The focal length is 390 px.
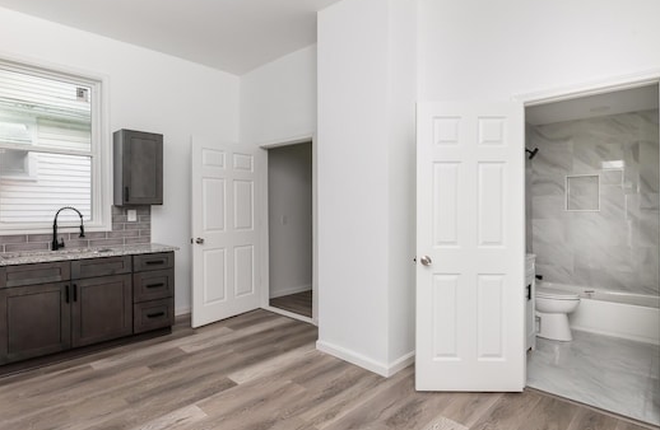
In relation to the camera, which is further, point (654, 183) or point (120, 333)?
point (654, 183)

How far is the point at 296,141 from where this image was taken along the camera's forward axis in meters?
4.43

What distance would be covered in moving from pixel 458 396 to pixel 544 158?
357 cm

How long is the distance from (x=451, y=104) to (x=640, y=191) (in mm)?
3158

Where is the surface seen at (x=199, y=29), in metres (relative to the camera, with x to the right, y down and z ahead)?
(-1.30, -1.84, 3.77)

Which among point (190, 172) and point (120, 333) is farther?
point (190, 172)

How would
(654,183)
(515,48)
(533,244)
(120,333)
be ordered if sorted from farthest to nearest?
(533,244) → (654,183) → (120,333) → (515,48)

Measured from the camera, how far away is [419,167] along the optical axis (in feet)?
9.08

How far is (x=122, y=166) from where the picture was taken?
12.5 feet

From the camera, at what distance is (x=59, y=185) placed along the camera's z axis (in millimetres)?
3766

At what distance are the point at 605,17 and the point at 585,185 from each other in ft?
9.29

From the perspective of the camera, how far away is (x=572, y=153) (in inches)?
189

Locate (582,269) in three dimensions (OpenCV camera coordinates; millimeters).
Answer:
(3053, 651, 4725)

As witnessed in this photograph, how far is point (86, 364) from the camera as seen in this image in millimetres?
3175

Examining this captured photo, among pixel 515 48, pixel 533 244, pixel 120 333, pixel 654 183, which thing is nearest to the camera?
pixel 515 48

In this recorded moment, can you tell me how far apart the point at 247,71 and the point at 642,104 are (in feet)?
14.8

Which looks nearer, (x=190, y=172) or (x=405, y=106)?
(x=405, y=106)

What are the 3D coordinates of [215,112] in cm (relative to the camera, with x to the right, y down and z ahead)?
(-147, -132, 491)

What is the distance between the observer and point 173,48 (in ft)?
13.9

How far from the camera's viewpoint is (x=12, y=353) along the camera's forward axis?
2926 millimetres

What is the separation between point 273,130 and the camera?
15.3ft

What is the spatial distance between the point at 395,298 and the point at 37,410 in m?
2.53

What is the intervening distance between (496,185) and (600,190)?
2.79m
